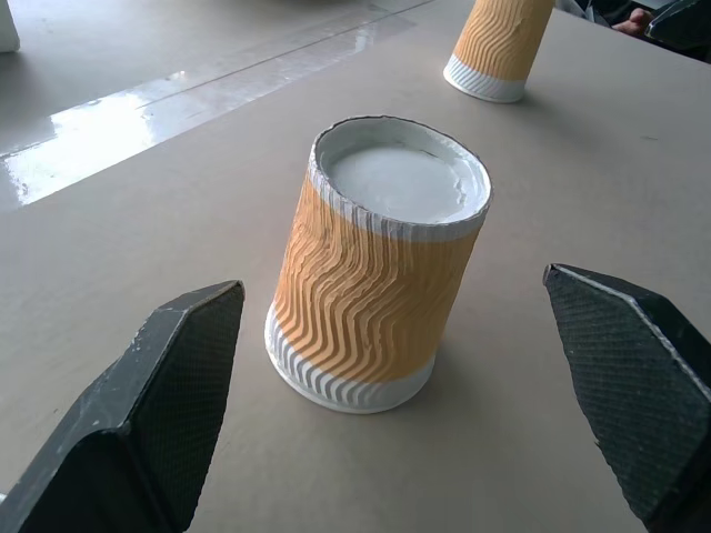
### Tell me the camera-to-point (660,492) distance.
around 2.5 in

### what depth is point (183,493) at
around 2.7 in

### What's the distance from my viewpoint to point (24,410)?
around 5.4 in

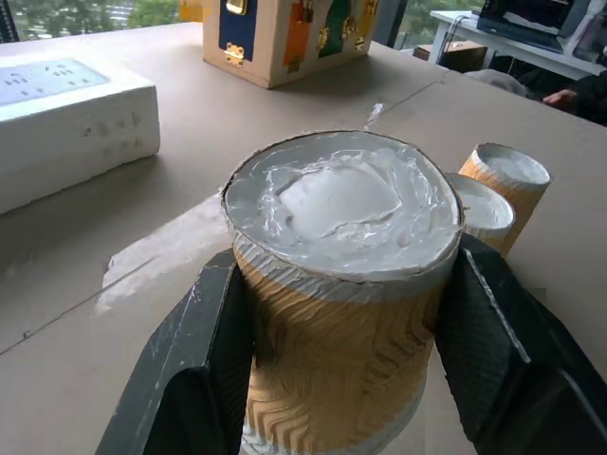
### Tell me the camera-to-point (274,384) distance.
around 3.3 in

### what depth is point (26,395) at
around 6.6 in

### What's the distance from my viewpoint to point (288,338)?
around 3.0 in

